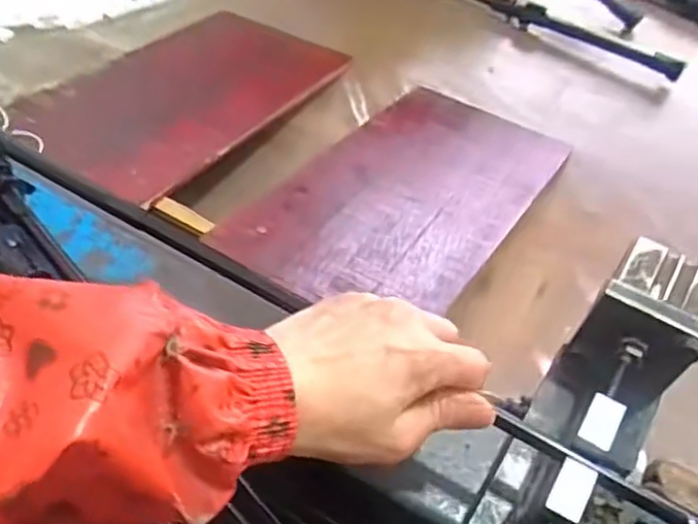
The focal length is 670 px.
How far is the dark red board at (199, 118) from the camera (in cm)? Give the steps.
Opposite edges: (59, 165), (327, 48)
Real span ~ 27.5 cm
Span in pixels = sqrt((327 - 59)**2 + (165 - 48)**2) = 292 px
Depth = focal length * real span / span in pixels = 670 * 27.5 / 292 = 63.1 cm
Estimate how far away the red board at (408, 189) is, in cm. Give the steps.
Opposite edges: (206, 240), (569, 149)
Real span ~ 31.5 cm
Span in pixels = sqrt((569 - 206)**2 + (240 - 149)**2) = 374 px
Depth = focal length * real span / span in pixels = 670 * 31.5 / 374 = 56.4 cm
